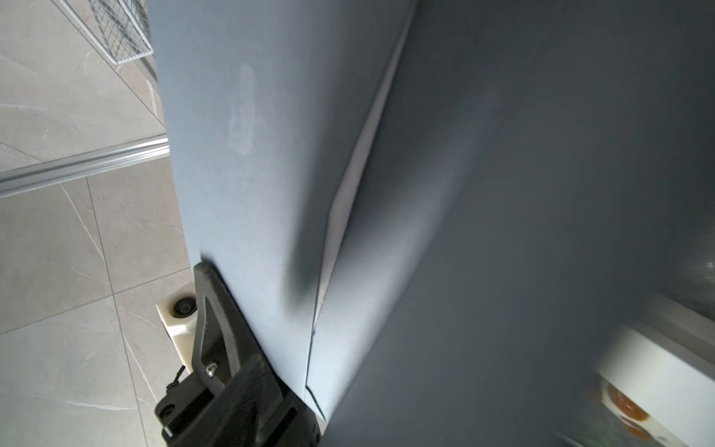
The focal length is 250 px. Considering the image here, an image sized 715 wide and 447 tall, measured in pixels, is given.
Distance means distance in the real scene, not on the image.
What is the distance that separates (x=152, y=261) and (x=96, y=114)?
290mm

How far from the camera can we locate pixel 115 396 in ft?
1.671

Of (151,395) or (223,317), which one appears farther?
(151,395)

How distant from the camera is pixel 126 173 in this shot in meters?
0.587

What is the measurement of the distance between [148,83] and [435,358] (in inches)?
23.62

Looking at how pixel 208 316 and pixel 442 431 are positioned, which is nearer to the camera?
pixel 442 431

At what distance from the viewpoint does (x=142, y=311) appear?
21.43 inches

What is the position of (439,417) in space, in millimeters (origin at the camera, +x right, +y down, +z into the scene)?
(30, 57, 79)

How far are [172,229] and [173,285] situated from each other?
0.121 metres

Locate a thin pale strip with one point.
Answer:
[349,181]

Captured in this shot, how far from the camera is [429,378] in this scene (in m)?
0.080

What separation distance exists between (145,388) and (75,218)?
0.380 metres

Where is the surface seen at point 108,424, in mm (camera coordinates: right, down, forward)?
(-469, 374, 498)

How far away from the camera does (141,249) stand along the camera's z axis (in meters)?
0.565

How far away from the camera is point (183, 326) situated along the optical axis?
0.658 ft

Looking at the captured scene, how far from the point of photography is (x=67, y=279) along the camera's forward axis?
0.532m

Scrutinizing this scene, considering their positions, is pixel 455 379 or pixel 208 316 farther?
pixel 208 316

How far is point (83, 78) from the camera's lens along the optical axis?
403mm
